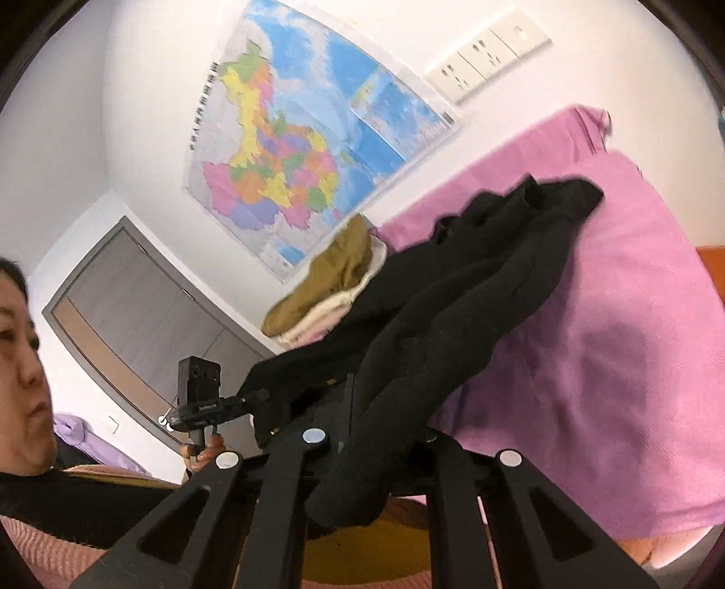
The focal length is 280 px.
Comparing the spot at (x=588, y=266) with the spot at (x=189, y=306), the nearer to the camera is the spot at (x=588, y=266).
The distance between the lens and the spot at (x=378, y=118) is 49.0 cm.
The photo places the spot at (x=365, y=173) at a depth of 61.3 cm.
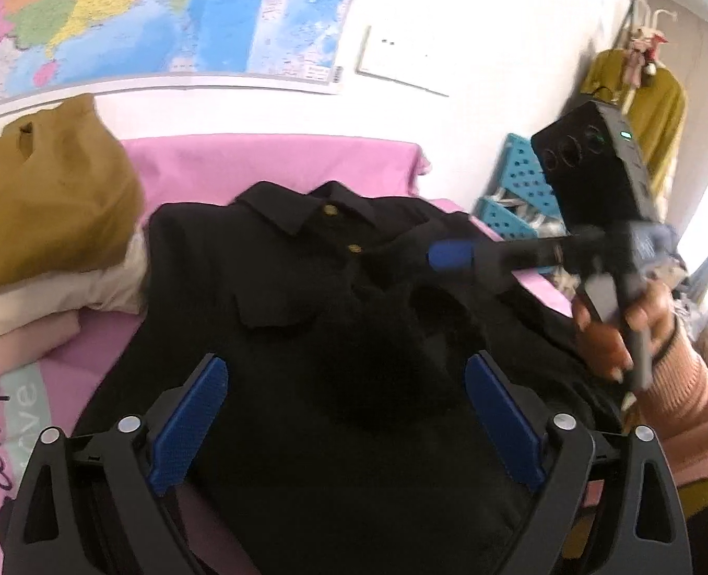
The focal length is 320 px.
Comparing the spot at (x=611, y=215) with the spot at (x=101, y=281), the nearer to the camera is the spot at (x=611, y=215).
The distance between the lens and the spot at (x=136, y=147) is 30.6 cm.
The photo places the spot at (x=173, y=57) at a depth of 26.4 cm.
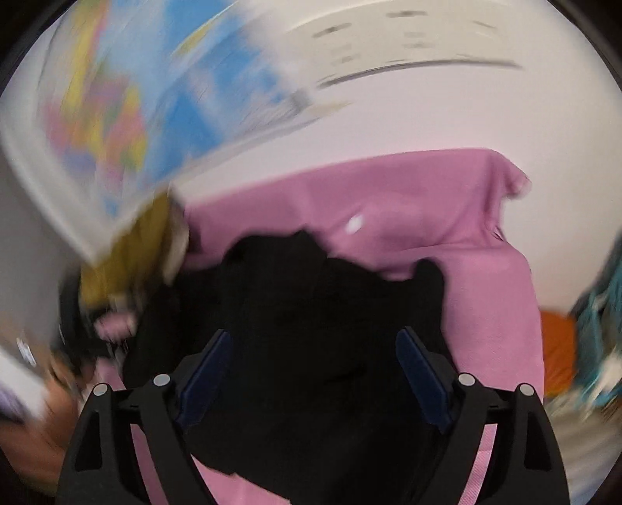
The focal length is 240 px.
Comparing the spot at (x=432, y=372) with the spot at (x=150, y=130), the nearer to the camera is the spot at (x=432, y=372).
The distance between the lens and the spot at (x=303, y=142) is 30.4 cm.
The photo places the spot at (x=144, y=246) at a depth of 36.9 cm.
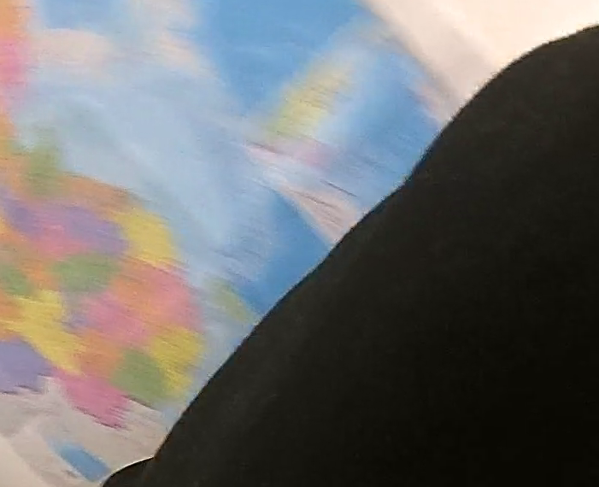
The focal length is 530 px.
Comparing the spot at (x=223, y=102) with the spot at (x=331, y=18), the nearer to the camera is the spot at (x=331, y=18).
The distance between the lens and the spot at (x=251, y=125) is 37.3 cm.
The photo places the spot at (x=324, y=139) at a depth of 36.0 cm.
